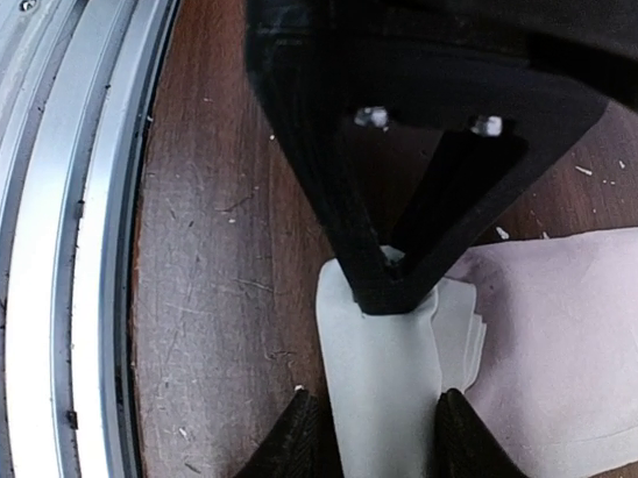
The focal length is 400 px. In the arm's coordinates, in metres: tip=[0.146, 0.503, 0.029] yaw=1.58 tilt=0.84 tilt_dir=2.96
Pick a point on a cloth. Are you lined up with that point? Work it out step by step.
Cloth: pixel (611, 349)
Spot straight below the gripper: (373, 406)
Error right in the image ~ 0.092 m
Error up in the image ~ 0.008 m
Image right, in the arm's axes = (cos(yaw), sin(yaw)) = (cos(1.58), sin(1.58)) = (-0.009, 1.000)
Image up, in the arm's axes = (-sin(yaw), cos(yaw)) = (-1.000, -0.009)
Move = error right * image right + error up * image up = 0.092 * (-0.009, 1.000) + 0.008 * (-1.000, -0.009) = (-0.009, 0.092) m
Target = tip + move = (0.146, 0.503) + (-0.009, 0.092) = (0.137, 0.595) m
Distance to move = sqrt((-0.009)**2 + 0.092**2) = 0.092 m
Lined up (within 0.02 m)? 0.092 >= 0.02, so no
